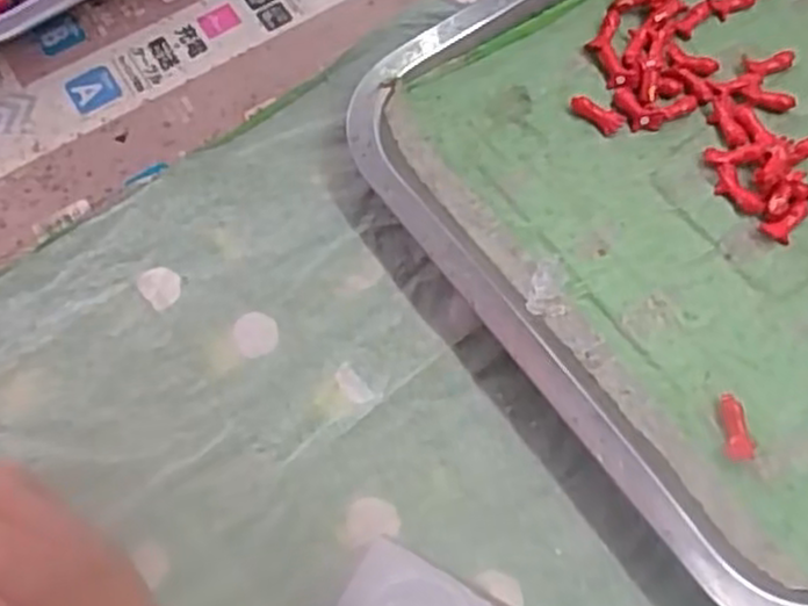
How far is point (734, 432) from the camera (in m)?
0.30
